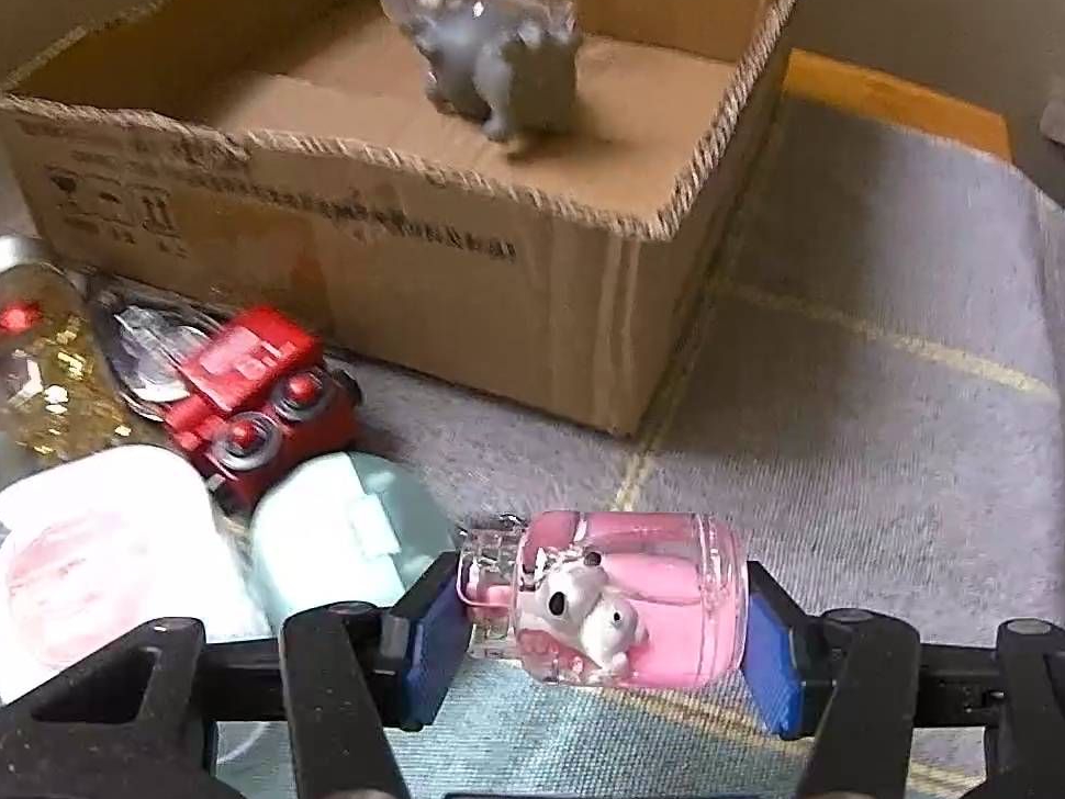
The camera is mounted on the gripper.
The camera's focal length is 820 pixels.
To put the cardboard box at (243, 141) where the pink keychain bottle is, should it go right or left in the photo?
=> right
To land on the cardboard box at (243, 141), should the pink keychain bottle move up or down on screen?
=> up
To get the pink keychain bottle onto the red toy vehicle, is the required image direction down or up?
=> up
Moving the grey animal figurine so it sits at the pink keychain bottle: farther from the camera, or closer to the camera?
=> closer
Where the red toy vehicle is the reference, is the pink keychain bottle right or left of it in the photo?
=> right
